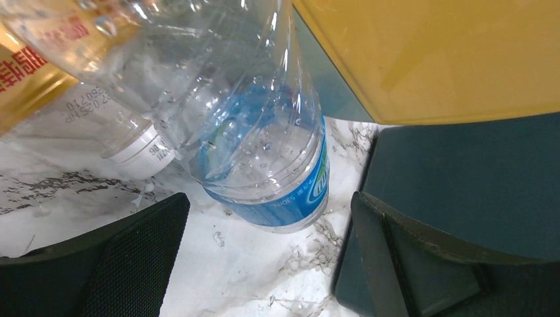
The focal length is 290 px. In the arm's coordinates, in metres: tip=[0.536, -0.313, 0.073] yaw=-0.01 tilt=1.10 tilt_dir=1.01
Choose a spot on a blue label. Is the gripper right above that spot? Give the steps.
Blue label: pixel (282, 211)
Spot straight below the gripper: (268, 197)
Gap right in the picture ≈ -0.009 m, after correcting for the viewing angle (in raw pixels, the point is right of the landing spot)
Gap up in the picture ≈ -0.003 m
Picture right, in the arm's axes = (cos(yaw), sin(yaw)) = (cos(-0.01), sin(-0.01)) = (1.000, -0.010)
Picture up, in the arm's axes = (-sin(yaw), cos(yaw)) = (0.010, 1.000)
Move = gap right * picture right + gap up * picture up = -0.009 * (1.000, -0.010) + (-0.003) * (0.010, 1.000) = (-0.009, -0.003) m
Target = tip + move = (0.536, -0.313) + (-0.009, -0.003) = (0.527, -0.316) m
Length of the move = sqrt((-0.009)^2 + (-0.003)^2) = 0.009 m
Lined up (within 0.02 m)? 0.009 < 0.02, so yes
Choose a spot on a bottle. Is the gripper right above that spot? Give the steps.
Bottle: pixel (195, 61)
Spot straight below the gripper: (268, 197)
Gap right in the picture ≈ -0.058 m
Gap up in the picture ≈ 0.050 m
Picture right, in the arm's axes = (cos(yaw), sin(yaw)) = (cos(-0.01), sin(-0.01)) = (1.000, -0.010)
Picture up, in the arm's axes = (-sin(yaw), cos(yaw)) = (0.010, 1.000)
Move = gap right * picture right + gap up * picture up = -0.058 * (1.000, -0.010) + 0.050 * (0.010, 1.000) = (-0.058, 0.051) m
Target = tip + move = (0.536, -0.313) + (-0.058, 0.051) = (0.478, -0.262) m
Length of the move = sqrt((-0.058)^2 + 0.051^2) = 0.077 m
Lined up (within 0.02 m)? 0.077 >= 0.02, so no
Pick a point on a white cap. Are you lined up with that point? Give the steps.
White cap: pixel (146, 155)
Spot straight below the gripper: (268, 197)
Gap right in the picture ≈ -0.056 m
Gap up in the picture ≈ 0.021 m
Picture right, in the arm's axes = (cos(yaw), sin(yaw)) = (cos(-0.01), sin(-0.01)) = (1.000, -0.010)
Picture up, in the arm's axes = (-sin(yaw), cos(yaw)) = (0.010, 1.000)
Move = gap right * picture right + gap up * picture up = -0.056 * (1.000, -0.010) + 0.021 * (0.010, 1.000) = (-0.056, 0.022) m
Target = tip + move = (0.536, -0.313) + (-0.056, 0.022) = (0.480, -0.291) m
Length of the move = sqrt((-0.056)^2 + 0.022^2) = 0.060 m
Lined up (within 0.02 m)? 0.060 >= 0.02, so no
